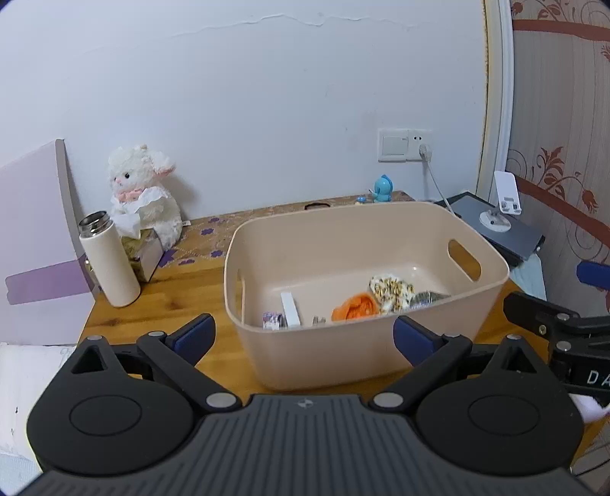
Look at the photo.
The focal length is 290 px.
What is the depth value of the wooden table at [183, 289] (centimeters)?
About 43.6 cm.

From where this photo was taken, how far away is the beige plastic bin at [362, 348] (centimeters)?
Approximately 23.3 cm.

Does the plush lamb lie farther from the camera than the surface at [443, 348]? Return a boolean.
true

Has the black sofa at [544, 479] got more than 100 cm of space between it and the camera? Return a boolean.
There isn't a black sofa in this view.

